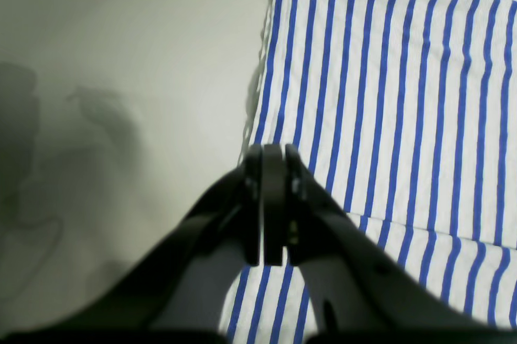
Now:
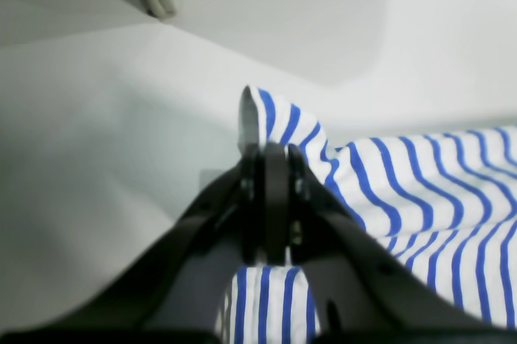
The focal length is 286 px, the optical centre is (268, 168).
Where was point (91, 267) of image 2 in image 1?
[159, 82]
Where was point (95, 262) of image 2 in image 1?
[162, 79]
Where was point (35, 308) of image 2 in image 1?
[108, 106]
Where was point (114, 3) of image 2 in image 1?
out of view
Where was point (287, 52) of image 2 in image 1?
out of view
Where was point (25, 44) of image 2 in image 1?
out of view
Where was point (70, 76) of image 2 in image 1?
out of view
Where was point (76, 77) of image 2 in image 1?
out of view
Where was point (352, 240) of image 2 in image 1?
on the gripper
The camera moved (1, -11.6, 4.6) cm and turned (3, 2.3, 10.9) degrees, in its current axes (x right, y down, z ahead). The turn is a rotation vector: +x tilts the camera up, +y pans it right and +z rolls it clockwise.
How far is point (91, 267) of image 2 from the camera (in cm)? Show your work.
Match in image 1: (159, 82)
Lens distortion: small
Without the rotation = (159, 82) rotated by (-3, -2.3, -10.9) degrees = (134, 120)
Shift in y = 120 − 267 = -147 px
Pixels from centre = 120 − 168 = -48 px
Depth = (focal length × move down − pixels from centre × move ahead) / shift = (286 × (-11.6) − (-48) × 4.6) / (-147) = (-3317.6 − (-220.8)) / (-147) = -3096.8 / (-147) = 21.1 cm
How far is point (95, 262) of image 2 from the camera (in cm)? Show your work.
Match in image 1: (162, 79)
Lens distortion: small
Without the rotation = (162, 79) rotated by (-3, -2.3, -10.9) degrees = (137, 116)
Shift in y = 116 − 262 = -146 px
Pixels from centre = 116 − 168 = -52 px
Depth = (focal length × move down − pixels from centre × move ahead) / shift = (286 × (-11.6) − (-52) × 4.6) / (-146) = (-3317.6 − (-239.2)) / (-146) = -3078.4 / (-146) = 21.1 cm
